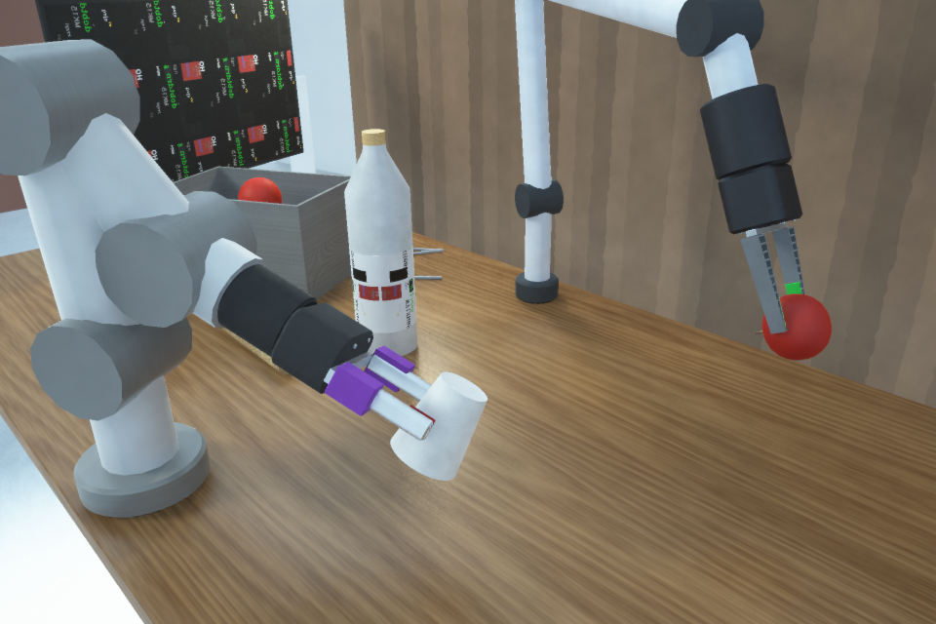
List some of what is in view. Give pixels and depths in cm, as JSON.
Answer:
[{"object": "bottle", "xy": [381, 247], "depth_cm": 97.7}]

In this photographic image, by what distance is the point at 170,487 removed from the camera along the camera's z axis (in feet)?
2.442

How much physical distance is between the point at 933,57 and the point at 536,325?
0.643 meters

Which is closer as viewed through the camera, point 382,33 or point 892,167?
point 892,167

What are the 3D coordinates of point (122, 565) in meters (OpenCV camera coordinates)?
(-0.320, 0.234, 0.680)

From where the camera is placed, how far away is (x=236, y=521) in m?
0.733

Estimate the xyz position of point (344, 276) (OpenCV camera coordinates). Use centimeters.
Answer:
(-22.2, -6.4, 132.5)

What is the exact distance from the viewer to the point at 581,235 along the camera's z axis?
1.503m

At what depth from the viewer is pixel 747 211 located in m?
0.687

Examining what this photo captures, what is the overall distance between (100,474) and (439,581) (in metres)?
0.369

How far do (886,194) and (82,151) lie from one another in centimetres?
103.0

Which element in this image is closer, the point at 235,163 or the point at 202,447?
the point at 202,447

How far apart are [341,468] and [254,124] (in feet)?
3.548

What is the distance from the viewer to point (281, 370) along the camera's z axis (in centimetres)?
99.7

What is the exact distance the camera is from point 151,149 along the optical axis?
143.1 cm

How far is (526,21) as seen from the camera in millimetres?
1081

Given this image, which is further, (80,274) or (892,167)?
(892,167)

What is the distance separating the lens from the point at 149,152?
4.686 feet
